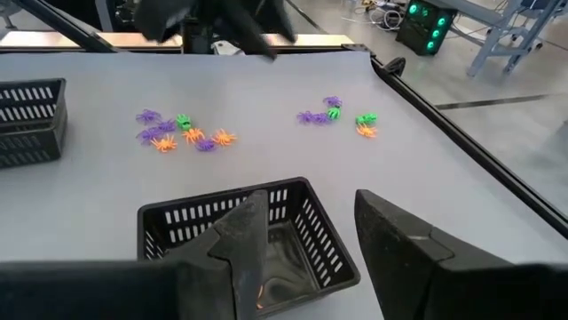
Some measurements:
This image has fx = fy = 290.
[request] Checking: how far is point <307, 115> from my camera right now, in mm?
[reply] 428 millimeters.
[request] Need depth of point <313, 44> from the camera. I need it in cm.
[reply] 65.7 centimeters.
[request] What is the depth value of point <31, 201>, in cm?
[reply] 28.0 centimeters.
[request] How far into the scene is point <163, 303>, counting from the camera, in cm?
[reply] 3.5 centimeters.
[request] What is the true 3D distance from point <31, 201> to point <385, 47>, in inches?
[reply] 132.1 inches.
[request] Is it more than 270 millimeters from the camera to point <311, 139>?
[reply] Yes.
